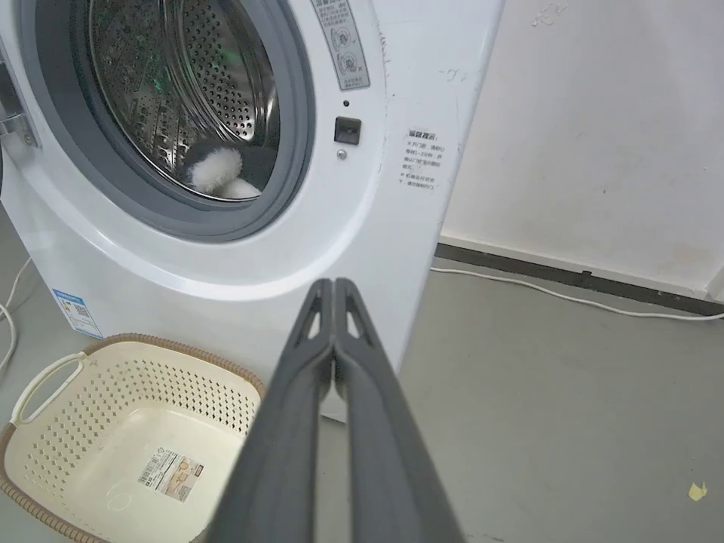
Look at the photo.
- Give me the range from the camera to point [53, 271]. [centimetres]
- Roughly 59.5 cm
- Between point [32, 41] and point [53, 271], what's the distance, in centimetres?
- Roughly 36.5 cm
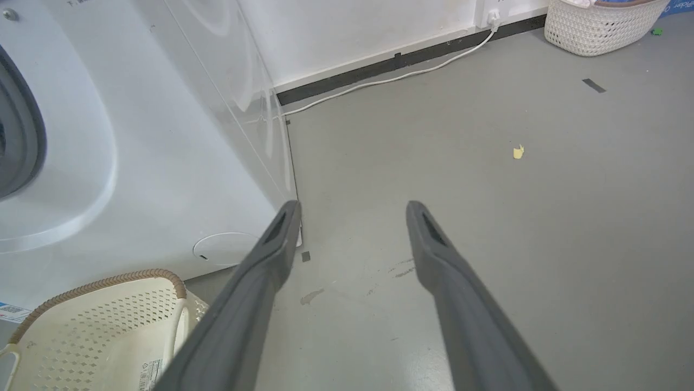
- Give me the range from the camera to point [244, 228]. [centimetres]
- Roughly 47.1 cm
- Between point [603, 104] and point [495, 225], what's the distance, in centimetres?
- Roughly 48.5 cm
